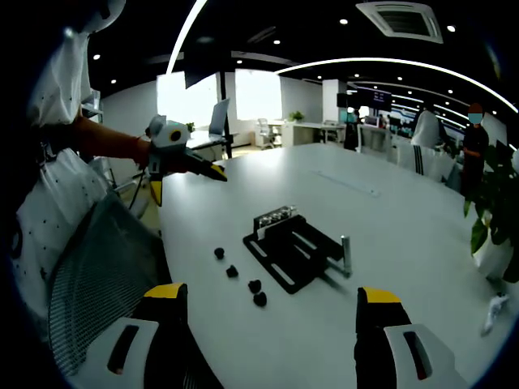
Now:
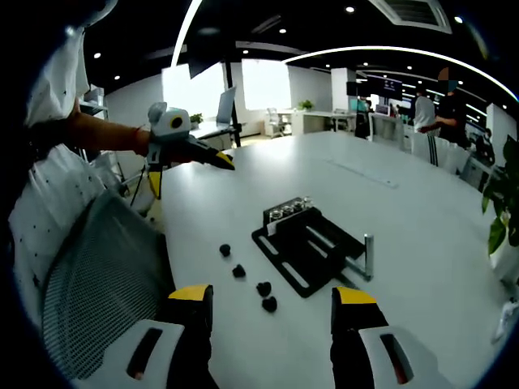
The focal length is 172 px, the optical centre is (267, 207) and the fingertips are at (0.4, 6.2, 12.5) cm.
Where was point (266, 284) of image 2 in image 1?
[256, 282]
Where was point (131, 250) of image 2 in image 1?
[130, 251]
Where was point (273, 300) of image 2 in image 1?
[263, 295]
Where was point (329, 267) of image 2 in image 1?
[313, 267]
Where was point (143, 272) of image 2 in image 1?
[142, 271]
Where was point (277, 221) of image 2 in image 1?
[266, 227]
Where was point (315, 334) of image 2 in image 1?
[302, 327]
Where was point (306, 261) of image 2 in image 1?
[292, 262]
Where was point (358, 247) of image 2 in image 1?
[340, 250]
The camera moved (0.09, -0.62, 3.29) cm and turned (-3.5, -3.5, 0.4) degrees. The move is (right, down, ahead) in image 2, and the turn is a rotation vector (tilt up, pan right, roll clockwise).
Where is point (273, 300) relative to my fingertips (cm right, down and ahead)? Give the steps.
In image 1: (263, 295)
Lens distortion: small
With the camera's turn undone = (263, 295) rotated by (3.5, 3.5, -0.4) degrees = (274, 282)
Parallax in y = 282 - 300 = -18 px
Pixels from centre = 282 - 207 = 75 px
Depth = (focal length * move down - pixels from centre * move ahead) / parallax = (172 * (-0.62) - 75 * 3.29) / (-18) = (-106.64 - 246.75) / (-18) = -353.39 / (-18) = 19.6 cm
Right of the camera: about 0.7 cm
Down from the camera: about 11.7 cm
Offset = (right, down, depth) - fingertips = (0.7, 11.7, 19.6) - (0.4, 6.2, 12.5) = (0.3, 5.5, 7.1) cm
Between the fingers? no
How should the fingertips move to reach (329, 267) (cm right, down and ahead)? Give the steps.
In image 1: (313, 267)
Lens distortion: too large to triangulate
Estimated depth: about 22.4 cm
Right of the camera: about 8.8 cm
Down from the camera: about 8.6 cm
Offset = (right, down, depth) - fingertips = (8.8, 8.6, 22.4) - (0.4, 6.2, 12.5) = (8.4, 2.4, 9.9) cm
Between the fingers? no
